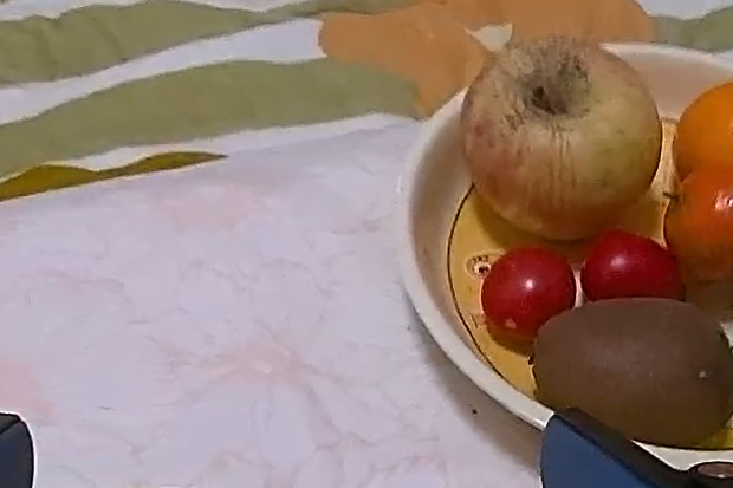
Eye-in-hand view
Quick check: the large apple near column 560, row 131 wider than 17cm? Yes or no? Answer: No
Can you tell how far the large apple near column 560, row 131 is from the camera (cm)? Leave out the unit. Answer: 28.0
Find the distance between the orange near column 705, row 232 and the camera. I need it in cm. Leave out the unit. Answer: 26.5
